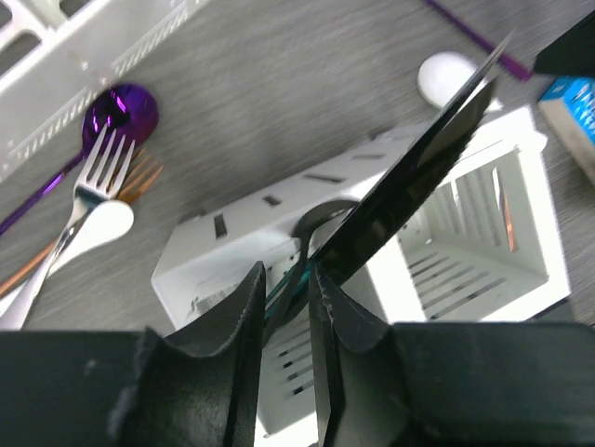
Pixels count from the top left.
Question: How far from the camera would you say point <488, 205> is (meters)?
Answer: 0.209 m

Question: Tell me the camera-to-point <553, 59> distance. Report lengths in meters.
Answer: 0.208 m

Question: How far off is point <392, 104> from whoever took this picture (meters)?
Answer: 0.291 m

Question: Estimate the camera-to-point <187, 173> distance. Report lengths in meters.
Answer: 0.262 m

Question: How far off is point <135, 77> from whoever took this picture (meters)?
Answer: 0.245 m

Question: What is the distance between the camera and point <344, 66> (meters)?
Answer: 0.277 m

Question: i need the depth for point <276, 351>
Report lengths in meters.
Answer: 0.230 m

